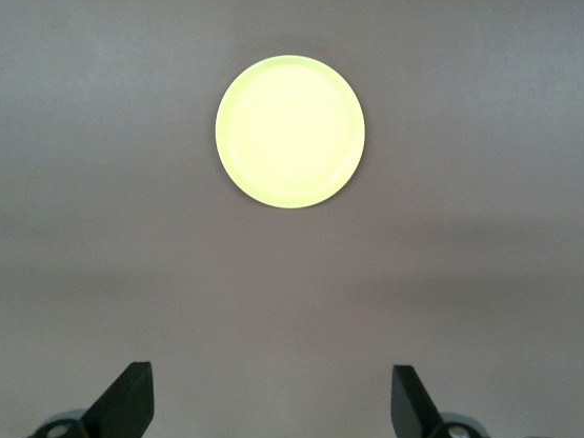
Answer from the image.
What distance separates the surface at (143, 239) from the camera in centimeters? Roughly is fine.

56

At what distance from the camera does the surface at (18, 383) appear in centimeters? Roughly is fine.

61

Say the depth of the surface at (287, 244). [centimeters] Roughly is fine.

55

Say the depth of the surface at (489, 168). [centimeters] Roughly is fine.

52

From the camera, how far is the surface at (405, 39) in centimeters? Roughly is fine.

49

